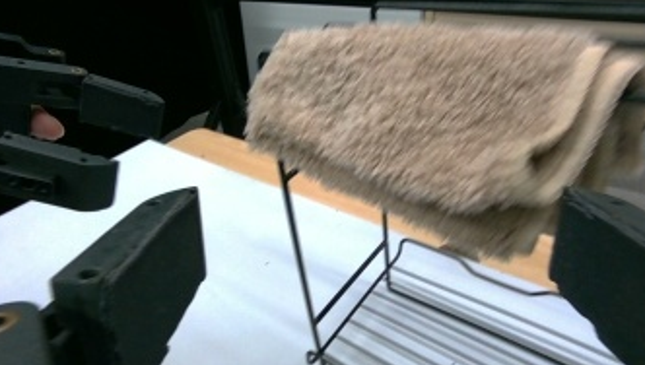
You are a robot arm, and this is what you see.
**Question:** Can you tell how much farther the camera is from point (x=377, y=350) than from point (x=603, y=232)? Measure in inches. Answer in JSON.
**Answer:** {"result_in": 10.9}

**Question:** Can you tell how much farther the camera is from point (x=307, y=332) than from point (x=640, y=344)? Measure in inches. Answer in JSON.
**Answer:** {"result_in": 12.2}

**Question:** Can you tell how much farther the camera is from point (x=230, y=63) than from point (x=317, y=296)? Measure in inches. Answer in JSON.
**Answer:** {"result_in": 49.0}

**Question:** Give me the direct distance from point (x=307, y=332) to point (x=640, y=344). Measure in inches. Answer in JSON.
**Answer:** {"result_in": 13.1}

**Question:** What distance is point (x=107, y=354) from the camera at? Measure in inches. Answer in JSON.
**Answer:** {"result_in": 2.5}

